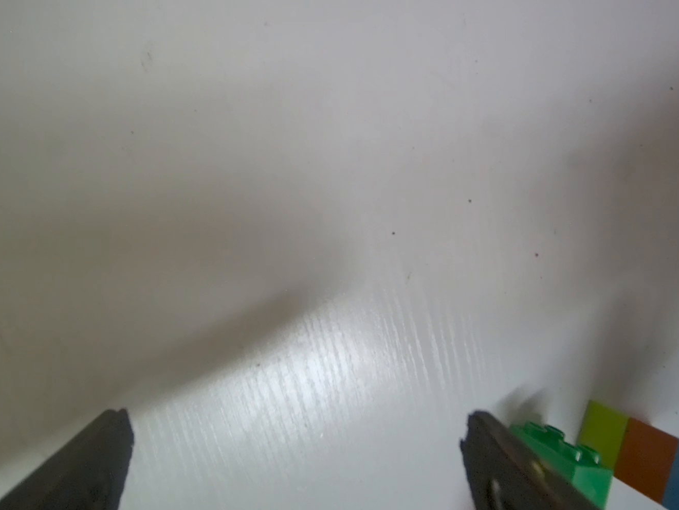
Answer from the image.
[INFO] farther from lens, the green brick seen at (553,452) or pixel (130,186): the green brick seen at (553,452)
[INFO] closer one (pixel (47,151), pixel (586,298)): pixel (47,151)
[INFO] distance camera to pixel (269,37): 11.2 centimetres
[INFO] deeper of pixel (422,415) and pixel (532,351): pixel (532,351)
[INFO] distance between the green brick seen at (553,452) and pixel (615,449): 6.6 centimetres
